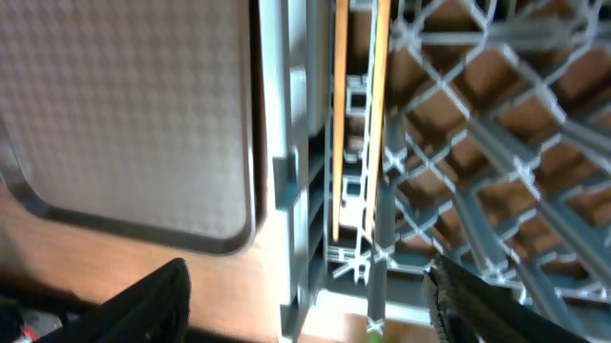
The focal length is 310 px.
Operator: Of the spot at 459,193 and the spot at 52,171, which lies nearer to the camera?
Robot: the spot at 459,193
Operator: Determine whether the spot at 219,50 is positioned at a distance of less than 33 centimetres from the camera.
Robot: yes
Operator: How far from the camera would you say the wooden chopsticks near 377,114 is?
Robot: 20.7 centimetres
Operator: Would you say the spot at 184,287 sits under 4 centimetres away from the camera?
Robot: no
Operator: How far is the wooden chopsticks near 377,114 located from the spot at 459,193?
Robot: 8.3 centimetres
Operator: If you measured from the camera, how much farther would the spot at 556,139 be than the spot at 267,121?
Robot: 4.8 centimetres
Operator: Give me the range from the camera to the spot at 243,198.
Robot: 28.3 centimetres
